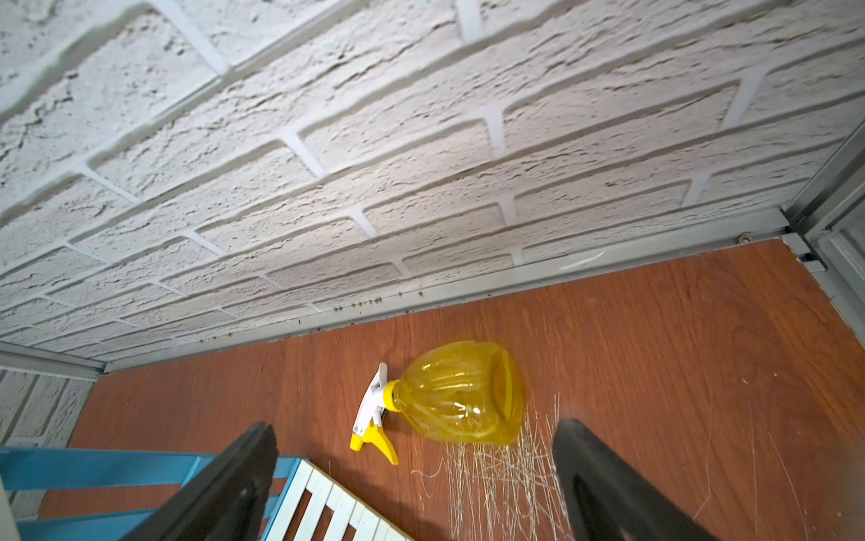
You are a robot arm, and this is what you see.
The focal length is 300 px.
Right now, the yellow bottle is 20 cm from the gripper tips.
